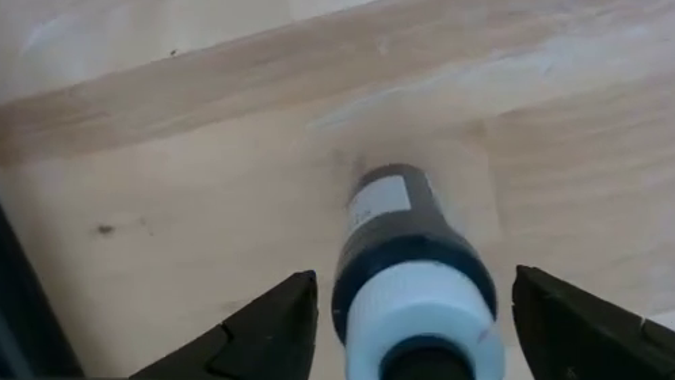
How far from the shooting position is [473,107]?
0.155 m

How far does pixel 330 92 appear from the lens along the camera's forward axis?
0.159 m

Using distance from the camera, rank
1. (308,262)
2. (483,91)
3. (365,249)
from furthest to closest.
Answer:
(308,262)
(483,91)
(365,249)

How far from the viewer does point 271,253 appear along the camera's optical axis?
17.7 cm

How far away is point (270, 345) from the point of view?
7.2cm

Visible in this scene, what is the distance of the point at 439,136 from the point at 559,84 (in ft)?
0.148

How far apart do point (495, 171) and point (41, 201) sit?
17.7cm

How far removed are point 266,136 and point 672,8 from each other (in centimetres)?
14.7

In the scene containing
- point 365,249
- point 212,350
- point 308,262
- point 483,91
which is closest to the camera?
point 212,350

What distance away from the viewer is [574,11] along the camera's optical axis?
14.3 cm

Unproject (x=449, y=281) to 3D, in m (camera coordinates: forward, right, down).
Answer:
(0.078, 0.020, 0.017)

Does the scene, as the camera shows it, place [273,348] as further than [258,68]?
No

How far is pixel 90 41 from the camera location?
0.163 meters

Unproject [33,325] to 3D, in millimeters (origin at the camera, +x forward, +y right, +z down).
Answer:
(181, -121, 54)

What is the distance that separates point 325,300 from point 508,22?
0.408 feet

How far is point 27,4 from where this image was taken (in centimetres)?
16.3

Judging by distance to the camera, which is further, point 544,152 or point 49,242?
point 49,242

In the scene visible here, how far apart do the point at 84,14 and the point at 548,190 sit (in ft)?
0.585

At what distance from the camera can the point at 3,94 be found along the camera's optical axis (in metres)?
0.172

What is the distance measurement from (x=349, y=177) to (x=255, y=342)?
0.103 m

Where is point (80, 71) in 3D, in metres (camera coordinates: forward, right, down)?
(0.167, -0.093, -0.043)

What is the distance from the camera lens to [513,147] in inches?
6.17

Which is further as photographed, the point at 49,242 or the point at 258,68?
the point at 49,242
